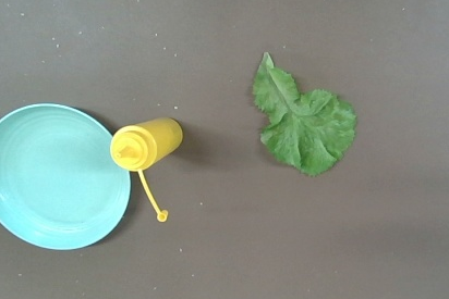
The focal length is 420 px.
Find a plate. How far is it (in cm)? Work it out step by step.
Pixel: (52, 183)
Edge pixels: (20, 107), (84, 246)
Size in pixels = √((84 − 20)² + (246 − 107)²) = 153 px
Physical size ≈ 19.9 cm
Depth = focal length × physical size ÷ size in pixels = 420 × 19.9 ÷ 153 = 54.6 cm
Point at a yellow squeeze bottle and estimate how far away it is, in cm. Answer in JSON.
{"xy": [140, 145], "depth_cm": 42.0}
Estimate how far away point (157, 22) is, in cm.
53.8
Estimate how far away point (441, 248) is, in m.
0.61
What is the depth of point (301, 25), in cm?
54.4
